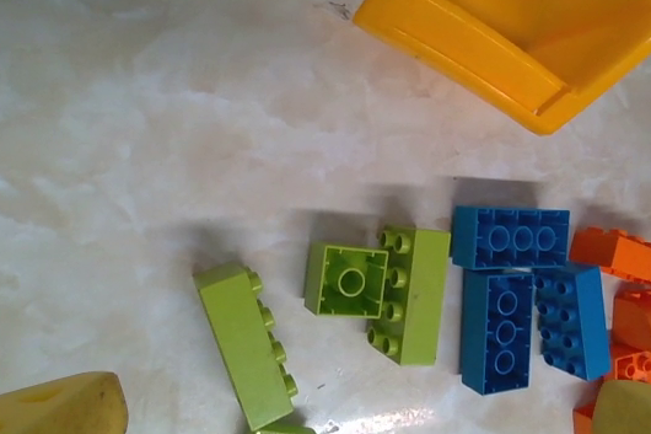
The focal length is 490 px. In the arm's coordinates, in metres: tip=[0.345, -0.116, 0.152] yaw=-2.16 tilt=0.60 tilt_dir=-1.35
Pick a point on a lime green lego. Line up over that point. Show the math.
Lime green lego: at (240, 321)
Spot straight below the gripper: (243, 303)
Error right in the image: about -0.001 m
Error up in the image: about -0.008 m
Image right, in the arm's axes = (cos(yaw), sin(yaw)) = (cos(-2.16), sin(-2.16)) = (-0.556, -0.831)
Image up, in the arm's axes = (-sin(yaw), cos(yaw)) = (0.831, -0.556)
Move = error right * image right + error up * image up = -0.001 * (-0.556, -0.831) + (-0.008) * (0.831, -0.556) = (-0.006, 0.005) m
Target = tip + move = (0.345, -0.116) + (-0.006, 0.005) = (0.339, -0.111) m
Length of the move = sqrt((-0.006)^2 + 0.005^2) = 0.008 m
Lined up before the move (within 0.02 m)? 0.008 < 0.02, so yes
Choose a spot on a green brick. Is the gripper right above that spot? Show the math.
Green brick: at (404, 333)
Spot straight below the gripper: (243, 303)
Error right in the image: about 0.073 m
Error up in the image: about -0.020 m
Image right, in the arm's axes = (cos(yaw), sin(yaw)) = (cos(-2.16), sin(-2.16)) = (-0.556, -0.831)
Image up, in the arm's axes = (-sin(yaw), cos(yaw)) = (0.831, -0.556)
Move = error right * image right + error up * image up = 0.073 * (-0.556, -0.831) + (-0.020) * (0.831, -0.556) = (-0.057, -0.050) m
Target = tip + move = (0.345, -0.116) + (-0.057, -0.050) = (0.288, -0.166) m
Length of the move = sqrt((-0.057)^2 + (-0.050)^2) = 0.076 m
Lined up (within 0.02 m)? 0.076 >= 0.02, so no
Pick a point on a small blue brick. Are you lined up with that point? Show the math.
Small blue brick: at (570, 305)
Spot straight below the gripper: (243, 303)
Error right in the image: about 0.182 m
Error up in the image: about -0.017 m
Image right, in the arm's axes = (cos(yaw), sin(yaw)) = (cos(-2.16), sin(-2.16)) = (-0.556, -0.831)
Image up, in the arm's axes = (-sin(yaw), cos(yaw)) = (0.831, -0.556)
Move = error right * image right + error up * image up = 0.182 * (-0.556, -0.831) + (-0.017) * (0.831, -0.556) = (-0.115, -0.142) m
Target = tip + move = (0.345, -0.116) + (-0.115, -0.142) = (0.230, -0.258) m
Length of the move = sqrt((-0.115)^2 + (-0.142)^2) = 0.183 m
Lined up (within 0.02 m)? 0.183 >= 0.02, so no
